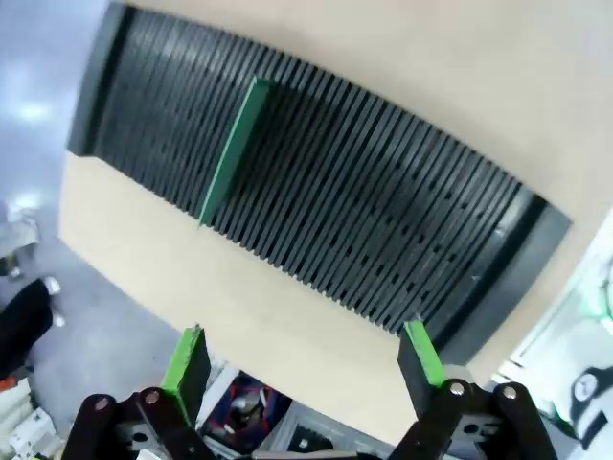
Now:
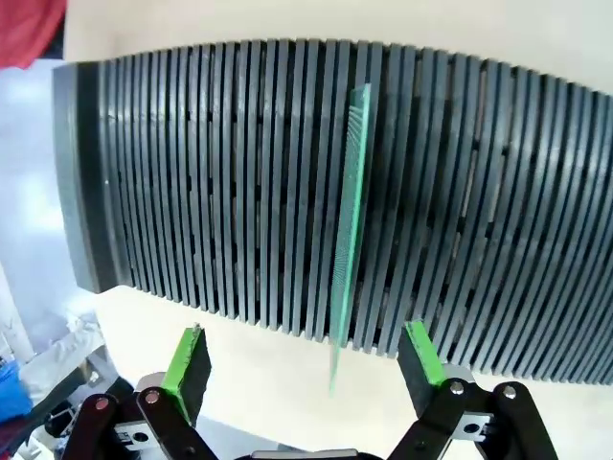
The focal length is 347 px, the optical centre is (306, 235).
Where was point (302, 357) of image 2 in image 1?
[196, 243]
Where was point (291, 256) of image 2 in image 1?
[210, 166]
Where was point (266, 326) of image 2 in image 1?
[180, 210]
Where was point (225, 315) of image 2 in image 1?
[157, 196]
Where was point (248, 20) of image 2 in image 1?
[239, 18]
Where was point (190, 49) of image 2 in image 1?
[198, 25]
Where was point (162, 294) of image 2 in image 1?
[122, 171]
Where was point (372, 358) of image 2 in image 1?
[240, 256]
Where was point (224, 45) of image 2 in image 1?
[218, 30]
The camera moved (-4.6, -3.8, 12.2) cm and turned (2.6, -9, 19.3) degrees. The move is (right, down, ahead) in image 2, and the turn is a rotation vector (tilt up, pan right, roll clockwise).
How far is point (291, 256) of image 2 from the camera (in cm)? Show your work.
Same point in image 1: (210, 166)
Lens distortion: small
Corrected for the turn = (210, 166) rotated by (-2.6, 9, -19.3) degrees = (252, 209)
Parallax in y = 209 - 256 = -47 px
Pixels from centre = 209 - 235 = -26 px
Depth = (focal length * move down - pixels from centre * move ahead) / parallax = (347 * (-3.8) - (-26) * 12.2) / (-47) = (-1318.6 - (-317.2)) / (-47) = -1001.4 / (-47) = 21.3 cm
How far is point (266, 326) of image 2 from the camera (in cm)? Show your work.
Same point in image 1: (180, 210)
Lens distortion: small
Corrected for the turn = (180, 210) rotated by (-2.6, 9, -19.3) degrees = (239, 259)
Parallax in y = 259 - 326 = -67 px
Pixels from centre = 259 - 235 = 24 px
Depth = (focal length * move down - pixels from centre * move ahead) / parallax = (347 * (-3.8) - 24 * 12.2) / (-67) = (-1318.6 - 292.8) / (-67) = -1611.4 / (-67) = 24.1 cm
